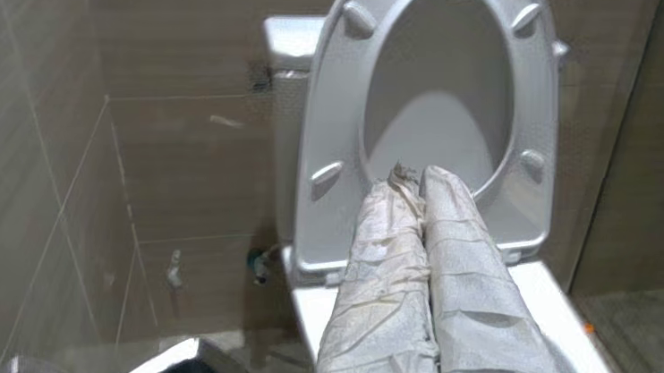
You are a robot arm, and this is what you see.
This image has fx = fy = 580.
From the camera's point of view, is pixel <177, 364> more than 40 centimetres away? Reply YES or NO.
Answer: YES
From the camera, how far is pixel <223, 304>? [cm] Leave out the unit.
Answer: 132.7
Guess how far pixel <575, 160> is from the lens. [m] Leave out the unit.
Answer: 1.236
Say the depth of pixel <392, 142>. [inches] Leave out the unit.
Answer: 31.9
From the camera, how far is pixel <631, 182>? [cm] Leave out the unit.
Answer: 126.8
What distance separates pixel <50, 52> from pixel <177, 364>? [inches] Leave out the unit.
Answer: 19.0
